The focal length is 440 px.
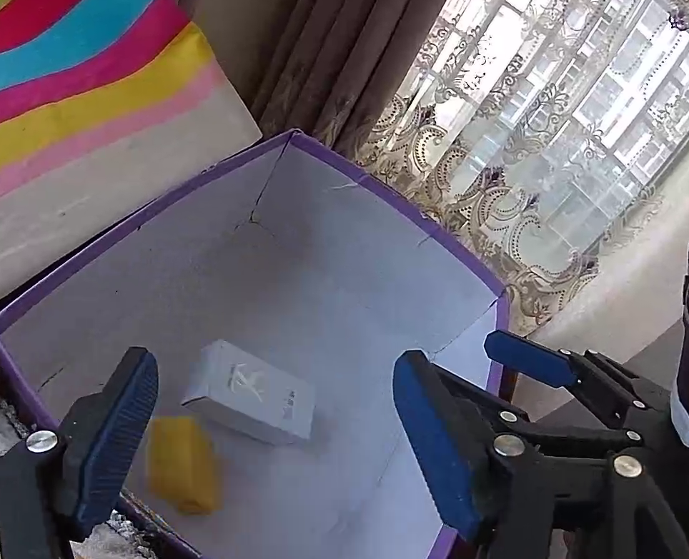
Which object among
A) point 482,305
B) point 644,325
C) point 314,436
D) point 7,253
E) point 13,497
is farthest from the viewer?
point 644,325

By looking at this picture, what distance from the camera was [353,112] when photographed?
0.988 m

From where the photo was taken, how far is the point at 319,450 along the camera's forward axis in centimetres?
32.8

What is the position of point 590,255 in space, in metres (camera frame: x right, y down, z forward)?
(0.656, -0.046, 1.033)

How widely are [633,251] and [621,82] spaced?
414mm

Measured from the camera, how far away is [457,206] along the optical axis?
1.117 metres

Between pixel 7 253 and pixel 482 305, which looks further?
pixel 482 305

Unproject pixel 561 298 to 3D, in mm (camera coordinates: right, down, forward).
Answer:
(607, 64, 1120)

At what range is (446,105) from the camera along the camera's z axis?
1.017 meters

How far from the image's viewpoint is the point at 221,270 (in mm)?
383

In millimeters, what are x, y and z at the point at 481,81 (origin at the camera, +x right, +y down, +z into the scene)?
(344, -462, 944)

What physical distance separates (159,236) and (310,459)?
0.658ft

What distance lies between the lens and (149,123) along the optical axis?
0.973 feet

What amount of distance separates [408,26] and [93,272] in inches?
33.74

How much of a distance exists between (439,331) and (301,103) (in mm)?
748

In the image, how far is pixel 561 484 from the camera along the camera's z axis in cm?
7.4

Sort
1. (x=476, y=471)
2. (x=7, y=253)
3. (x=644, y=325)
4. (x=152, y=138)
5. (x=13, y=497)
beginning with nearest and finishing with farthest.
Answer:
1. (x=13, y=497)
2. (x=476, y=471)
3. (x=7, y=253)
4. (x=152, y=138)
5. (x=644, y=325)

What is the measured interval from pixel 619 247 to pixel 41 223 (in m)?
1.189

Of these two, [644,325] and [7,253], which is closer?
[7,253]

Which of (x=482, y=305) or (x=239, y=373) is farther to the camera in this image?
(x=482, y=305)

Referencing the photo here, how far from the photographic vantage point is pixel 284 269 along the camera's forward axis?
0.422 meters

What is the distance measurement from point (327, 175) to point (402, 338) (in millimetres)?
180

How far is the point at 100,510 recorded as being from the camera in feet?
0.211
